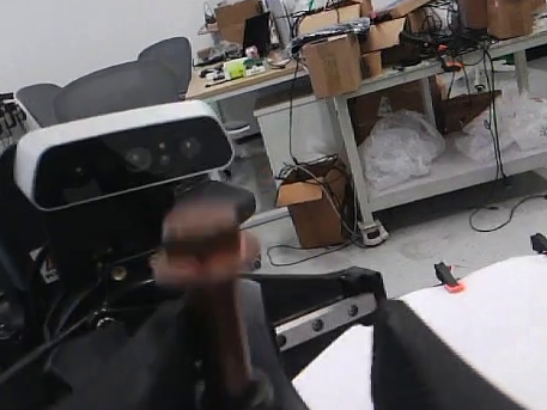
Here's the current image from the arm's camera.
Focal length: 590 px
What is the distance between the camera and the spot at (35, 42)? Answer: 357 centimeters
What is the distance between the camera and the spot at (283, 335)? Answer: 15 centimeters
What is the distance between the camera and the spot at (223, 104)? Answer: 312 centimeters
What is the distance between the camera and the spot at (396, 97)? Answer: 287 centimeters
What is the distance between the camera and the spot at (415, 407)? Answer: 8 centimeters
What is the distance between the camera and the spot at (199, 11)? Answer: 354 centimeters
